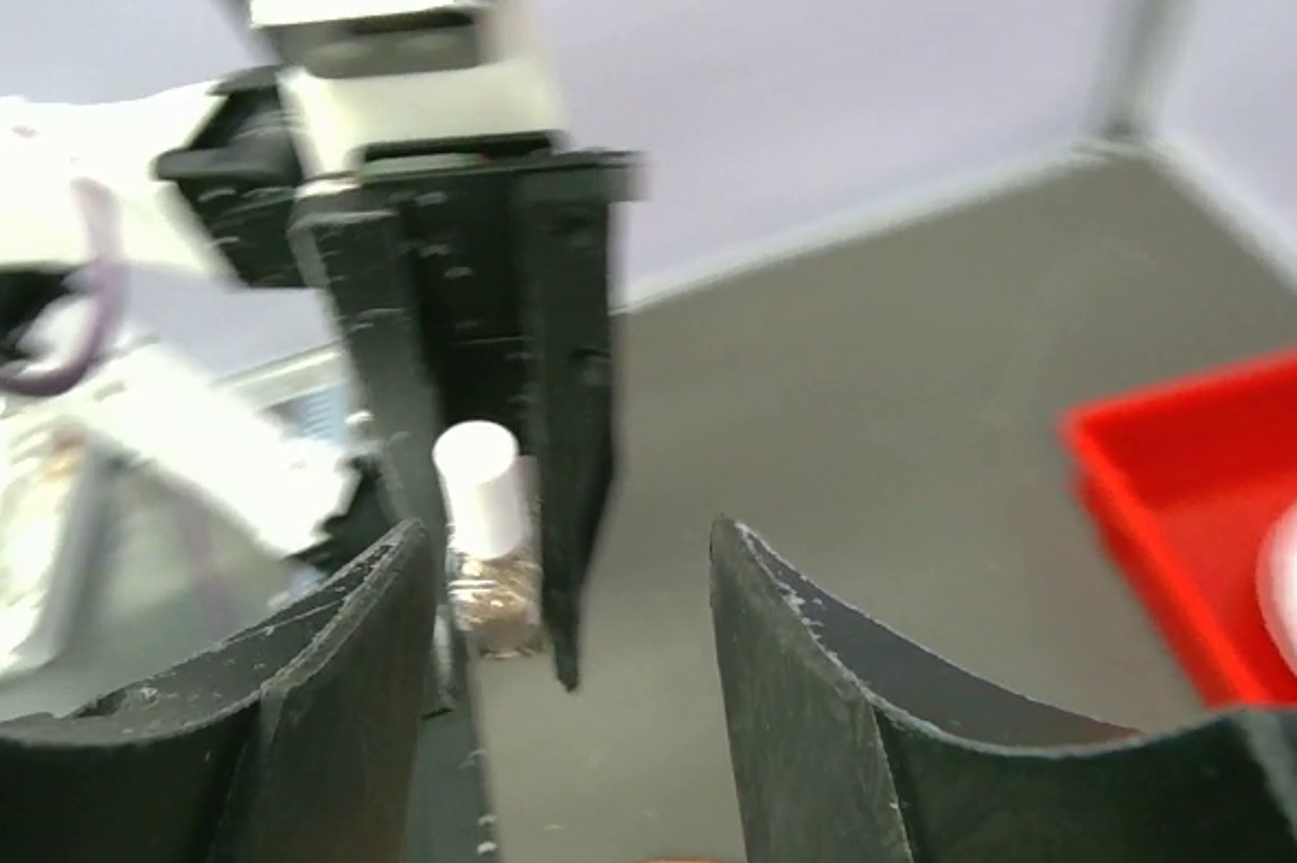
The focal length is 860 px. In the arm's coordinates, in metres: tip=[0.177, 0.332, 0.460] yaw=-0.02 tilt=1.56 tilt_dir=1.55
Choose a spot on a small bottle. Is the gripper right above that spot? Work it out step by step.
Small bottle: at (496, 572)
Where the gripper would land: below the picture
Gap right in the picture ≈ -0.027 m
Gap up in the picture ≈ 0.020 m
Picture right, in the arm's axes = (cos(yaw), sin(yaw)) = (cos(-0.02), sin(-0.02)) = (1.000, -0.020)
Picture up, in the arm's axes = (-sin(yaw), cos(yaw)) = (0.020, 1.000)
Move = gap right * picture right + gap up * picture up = -0.027 * (1.000, -0.020) + 0.020 * (0.020, 1.000) = (-0.027, 0.021) m
Target = tip + move = (0.177, 0.332) + (-0.027, 0.021) = (0.150, 0.353) m
Distance to move = sqrt((-0.027)^2 + 0.021^2) = 0.034 m
Lined up (within 0.02 m)? 0.034 >= 0.02, so no
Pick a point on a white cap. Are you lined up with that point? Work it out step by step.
White cap: at (476, 452)
Where the gripper would land: below the picture
Gap right in the picture ≈ -0.024 m
Gap up in the picture ≈ 0.030 m
Picture right, in the arm's axes = (cos(yaw), sin(yaw)) = (cos(-0.02), sin(-0.02)) = (1.000, -0.020)
Picture up, in the arm's axes = (-sin(yaw), cos(yaw)) = (0.020, 1.000)
Move = gap right * picture right + gap up * picture up = -0.024 * (1.000, -0.020) + 0.030 * (0.020, 1.000) = (-0.023, 0.030) m
Target = tip + move = (0.177, 0.332) + (-0.023, 0.030) = (0.154, 0.362) m
Distance to move = sqrt((-0.023)^2 + 0.030^2) = 0.038 m
Lined up (within 0.02 m)? 0.038 >= 0.02, so no
